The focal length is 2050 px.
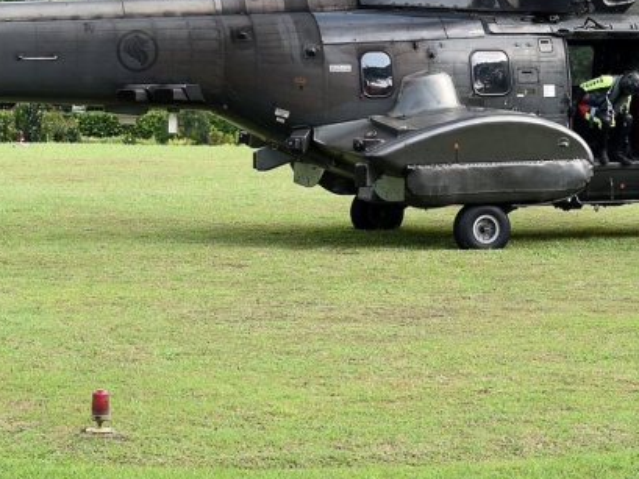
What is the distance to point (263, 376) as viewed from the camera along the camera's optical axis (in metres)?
13.2

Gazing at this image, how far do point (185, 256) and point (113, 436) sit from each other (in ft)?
30.9

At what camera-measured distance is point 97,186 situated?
1205 inches

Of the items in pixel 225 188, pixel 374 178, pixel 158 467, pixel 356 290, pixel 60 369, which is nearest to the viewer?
pixel 158 467

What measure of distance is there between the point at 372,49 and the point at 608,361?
8579mm

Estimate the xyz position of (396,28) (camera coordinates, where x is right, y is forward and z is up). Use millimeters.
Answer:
(818, 21891, 2260)

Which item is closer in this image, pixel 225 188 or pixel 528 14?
pixel 528 14

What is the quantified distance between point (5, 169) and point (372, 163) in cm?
1481

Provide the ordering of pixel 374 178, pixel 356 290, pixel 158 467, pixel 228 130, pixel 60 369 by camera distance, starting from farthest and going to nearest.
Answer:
1. pixel 228 130
2. pixel 374 178
3. pixel 356 290
4. pixel 60 369
5. pixel 158 467

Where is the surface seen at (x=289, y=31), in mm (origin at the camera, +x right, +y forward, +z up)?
(-318, 21757, 2208)

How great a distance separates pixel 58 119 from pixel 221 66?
28.4 metres

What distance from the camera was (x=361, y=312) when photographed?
53.7 ft

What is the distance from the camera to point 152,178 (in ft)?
106

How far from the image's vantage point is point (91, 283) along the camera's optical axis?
18305mm

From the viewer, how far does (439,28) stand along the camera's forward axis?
21940 mm

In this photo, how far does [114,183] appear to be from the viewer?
31356mm

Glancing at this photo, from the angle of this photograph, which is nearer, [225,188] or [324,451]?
[324,451]

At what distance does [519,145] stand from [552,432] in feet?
32.6

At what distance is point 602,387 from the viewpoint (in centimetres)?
1278

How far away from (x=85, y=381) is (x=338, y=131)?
29.1 feet

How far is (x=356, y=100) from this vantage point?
21.8 meters

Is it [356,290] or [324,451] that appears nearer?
[324,451]

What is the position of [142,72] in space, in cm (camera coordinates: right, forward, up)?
(-185, 2153, 175)
